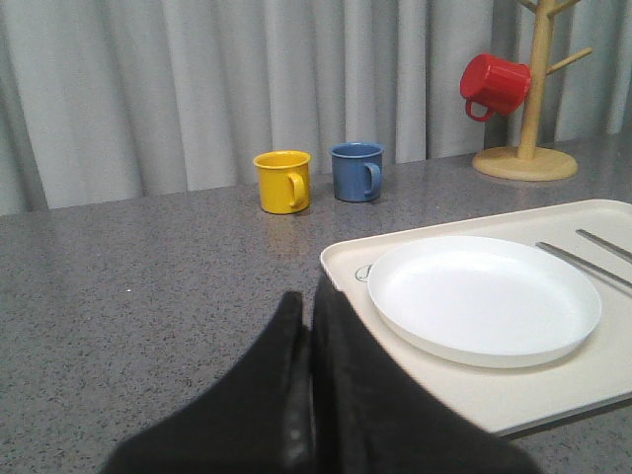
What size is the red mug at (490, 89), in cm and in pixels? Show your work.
Actual size ~ 9.1 cm
Edges: (461, 81), (523, 99)
Apparent size = sqrt((523 - 461)**2 + (99 - 81)**2) = 65 px
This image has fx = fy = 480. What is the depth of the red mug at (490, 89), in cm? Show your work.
Depth = focal length * actual size / apparent size = 480 * 9.1 / 65 = 67.2 cm
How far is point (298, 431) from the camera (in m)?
0.069
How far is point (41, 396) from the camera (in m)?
0.345
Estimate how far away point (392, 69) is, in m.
0.787
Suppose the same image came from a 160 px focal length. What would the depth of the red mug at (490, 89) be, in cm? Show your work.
Depth = focal length * actual size / apparent size = 160 * 9.1 / 65 = 22.4 cm
